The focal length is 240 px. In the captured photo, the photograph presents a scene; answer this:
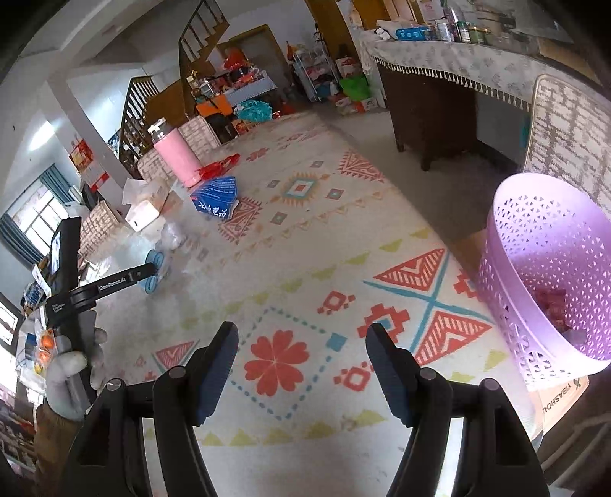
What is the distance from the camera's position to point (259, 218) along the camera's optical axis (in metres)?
0.293

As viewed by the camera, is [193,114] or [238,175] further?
[193,114]

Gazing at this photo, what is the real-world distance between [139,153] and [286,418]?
4273 mm

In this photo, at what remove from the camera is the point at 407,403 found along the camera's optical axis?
0.202 feet

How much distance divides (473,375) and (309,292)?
14.4 cm

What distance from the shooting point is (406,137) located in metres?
1.344

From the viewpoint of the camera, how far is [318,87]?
2993 mm

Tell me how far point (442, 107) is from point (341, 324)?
1.543m

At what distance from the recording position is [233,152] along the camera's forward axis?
531 millimetres

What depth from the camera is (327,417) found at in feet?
0.425

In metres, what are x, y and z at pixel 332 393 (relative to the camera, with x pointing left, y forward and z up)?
(-0.020, 0.139, -0.086)

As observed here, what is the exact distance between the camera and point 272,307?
20.1 cm

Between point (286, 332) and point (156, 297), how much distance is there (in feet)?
0.720

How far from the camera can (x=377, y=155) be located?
64.79 inches

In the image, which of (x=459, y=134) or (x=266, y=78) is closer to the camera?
(x=459, y=134)

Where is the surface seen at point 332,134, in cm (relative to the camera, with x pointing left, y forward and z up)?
(-5.6, 38.0, 23.6)

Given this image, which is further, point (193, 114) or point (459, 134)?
point (193, 114)
